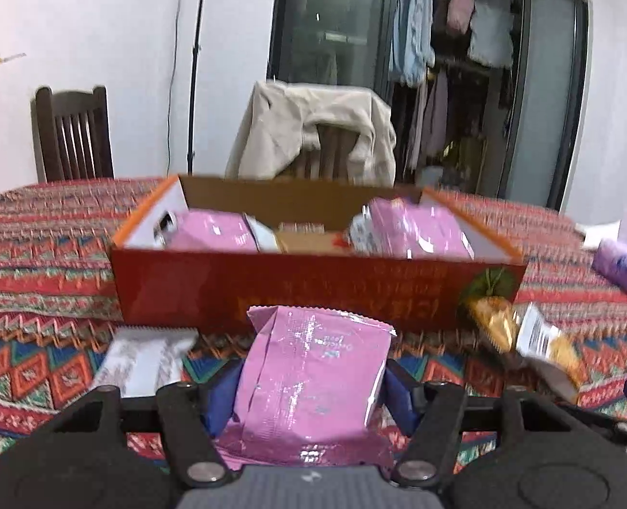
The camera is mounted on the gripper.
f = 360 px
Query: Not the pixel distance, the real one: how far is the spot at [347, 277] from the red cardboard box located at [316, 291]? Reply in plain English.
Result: Straight line: 0.9 inches.
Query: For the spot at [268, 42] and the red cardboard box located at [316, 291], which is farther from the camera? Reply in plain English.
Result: the spot at [268, 42]
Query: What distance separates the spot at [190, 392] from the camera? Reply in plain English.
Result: 3.8 inches, roughly.
